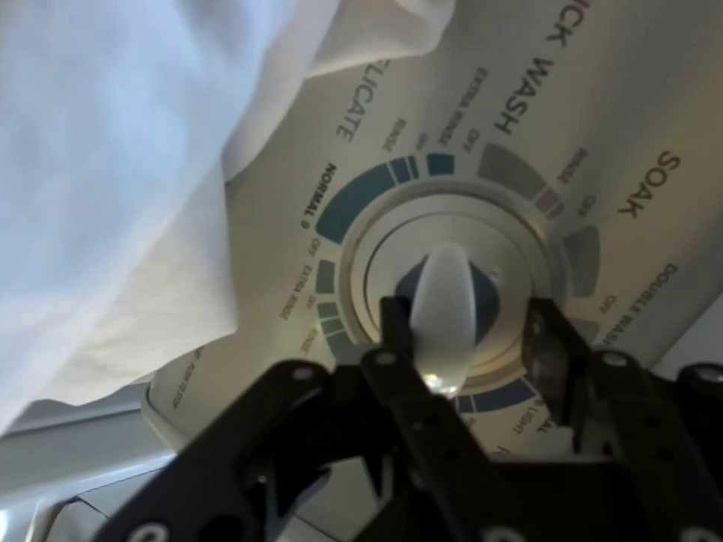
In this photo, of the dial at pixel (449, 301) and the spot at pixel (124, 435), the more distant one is the spot at pixel (124, 435).
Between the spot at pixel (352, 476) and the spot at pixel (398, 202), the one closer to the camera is the spot at pixel (398, 202).
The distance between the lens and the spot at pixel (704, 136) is 14 cm.
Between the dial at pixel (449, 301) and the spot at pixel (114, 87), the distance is 11 cm.
